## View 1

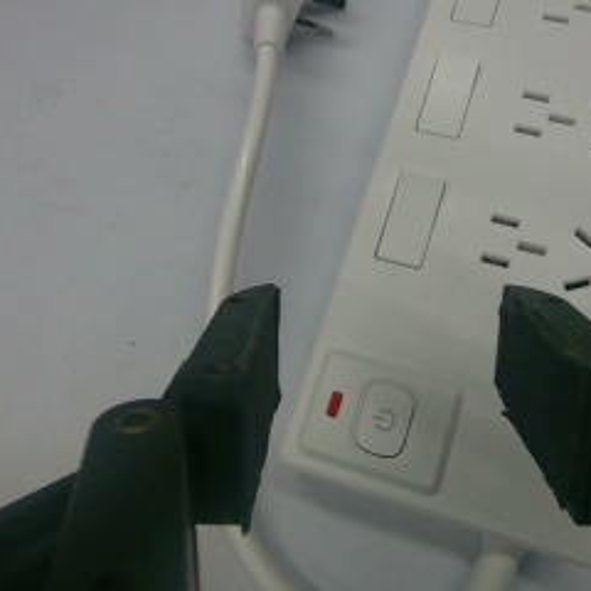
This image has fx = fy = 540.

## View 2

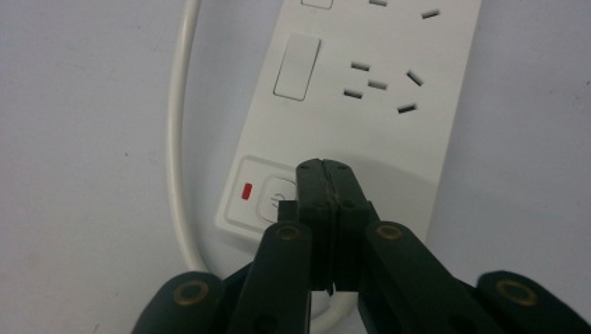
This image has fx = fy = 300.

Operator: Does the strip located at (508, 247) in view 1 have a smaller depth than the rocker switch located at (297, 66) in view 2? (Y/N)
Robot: N
